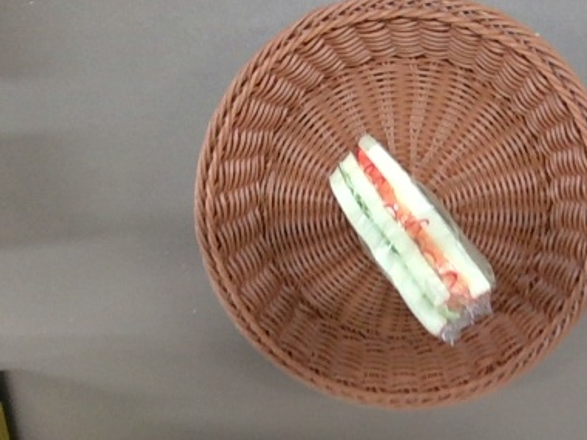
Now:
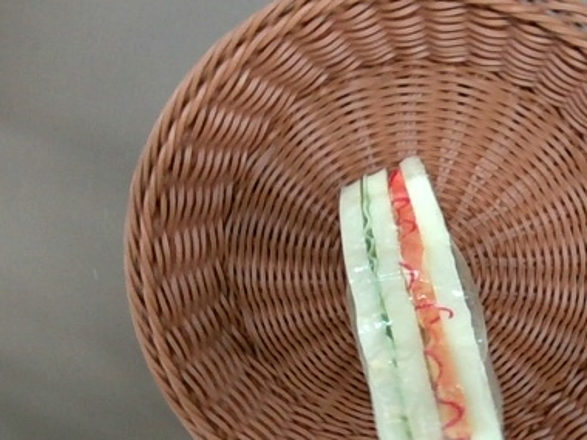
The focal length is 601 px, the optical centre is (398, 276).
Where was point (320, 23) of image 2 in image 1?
[268, 79]
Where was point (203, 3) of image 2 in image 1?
[187, 99]
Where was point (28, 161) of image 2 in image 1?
[120, 254]
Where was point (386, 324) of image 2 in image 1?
[391, 246]
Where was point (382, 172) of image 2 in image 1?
[349, 154]
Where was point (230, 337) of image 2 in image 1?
[301, 311]
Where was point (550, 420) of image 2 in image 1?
[541, 272]
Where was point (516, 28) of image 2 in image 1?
[391, 24]
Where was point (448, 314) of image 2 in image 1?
[426, 222]
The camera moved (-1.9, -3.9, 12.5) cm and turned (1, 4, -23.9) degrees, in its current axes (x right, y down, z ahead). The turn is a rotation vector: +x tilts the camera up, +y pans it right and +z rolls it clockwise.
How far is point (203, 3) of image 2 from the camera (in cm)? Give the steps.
Match in image 1: (187, 99)
Lens distortion: small
Without the rotation = (187, 99) rotated by (-1, -4, 23.9) degrees = (232, 26)
Shift in x = 232 − 203 = 29 px
Pixels from centre = 232 − 398 = -166 px
Depth = (focal length × move right − pixels from centre × move ahead) ÷ shift = (601 × (-1.9) − (-166) × 12.5) ÷ 29 = (-1141.9 − (-2075)) ÷ 29 = 933.1 ÷ 29 = 32.2 cm
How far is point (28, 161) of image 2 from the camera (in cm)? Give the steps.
Match in image 1: (120, 254)
Lens distortion: small
Without the rotation = (120, 254) rotated by (-1, -4, 23.9) degrees = (101, 141)
Shift in x = 101 − 28 = 73 px
Pixels from centre = 101 − 398 = -297 px
Depth = (focal length × move right − pixels from centre × move ahead) ÷ shift = (601 × (-1.9) − (-297) × 12.5) ÷ 73 = (-1141.9 − (-3712.5)) ÷ 73 = 2570.6 ÷ 73 = 35.2 cm
